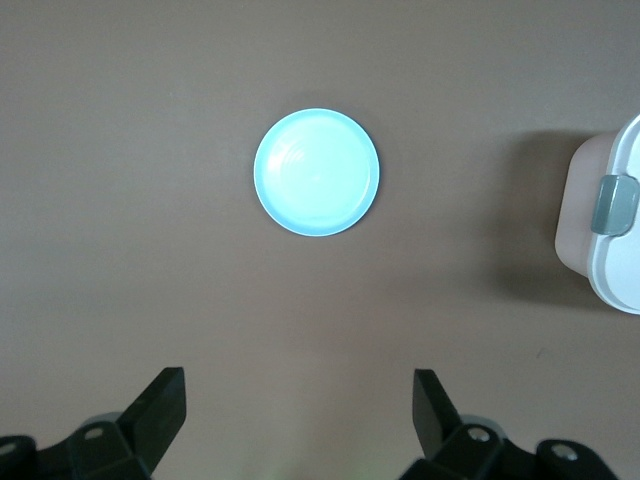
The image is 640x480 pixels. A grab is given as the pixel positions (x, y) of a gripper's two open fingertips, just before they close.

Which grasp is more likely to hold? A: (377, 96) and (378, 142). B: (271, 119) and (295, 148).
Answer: B

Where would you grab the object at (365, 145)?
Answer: [[247, 166], [290, 158]]

